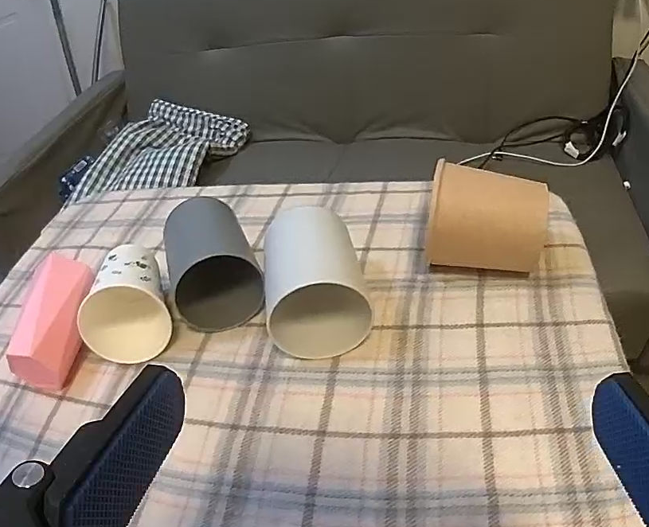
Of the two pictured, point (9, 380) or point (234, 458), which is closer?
point (234, 458)

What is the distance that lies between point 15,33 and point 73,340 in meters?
1.469

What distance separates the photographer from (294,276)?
311 millimetres

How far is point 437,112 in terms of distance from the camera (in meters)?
0.977

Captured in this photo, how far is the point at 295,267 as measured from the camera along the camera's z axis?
0.318 m

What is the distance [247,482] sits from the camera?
0.272 meters

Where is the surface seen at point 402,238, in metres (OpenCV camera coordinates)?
(0.070, -0.022, 0.435)

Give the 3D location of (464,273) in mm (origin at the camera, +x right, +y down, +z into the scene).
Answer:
(113, 9, 388)

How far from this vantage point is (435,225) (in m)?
0.348

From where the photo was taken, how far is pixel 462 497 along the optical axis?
0.800 feet

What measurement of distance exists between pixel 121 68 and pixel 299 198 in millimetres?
1017

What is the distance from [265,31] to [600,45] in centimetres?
71.8

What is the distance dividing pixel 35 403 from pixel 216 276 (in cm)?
19.0

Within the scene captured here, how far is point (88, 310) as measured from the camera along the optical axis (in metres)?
0.329

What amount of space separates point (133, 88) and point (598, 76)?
1.100 m

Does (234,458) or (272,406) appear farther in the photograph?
(272,406)

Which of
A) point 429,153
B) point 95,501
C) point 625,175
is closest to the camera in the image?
point 95,501

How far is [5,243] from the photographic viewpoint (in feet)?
2.841

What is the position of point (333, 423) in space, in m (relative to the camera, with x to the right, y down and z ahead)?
(0.004, 0.101, 0.298)

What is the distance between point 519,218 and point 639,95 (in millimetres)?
682

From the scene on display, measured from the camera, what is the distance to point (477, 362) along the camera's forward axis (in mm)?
317

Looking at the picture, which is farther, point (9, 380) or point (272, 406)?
point (9, 380)

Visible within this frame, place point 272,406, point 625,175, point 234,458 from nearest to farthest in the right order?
1. point 234,458
2. point 272,406
3. point 625,175
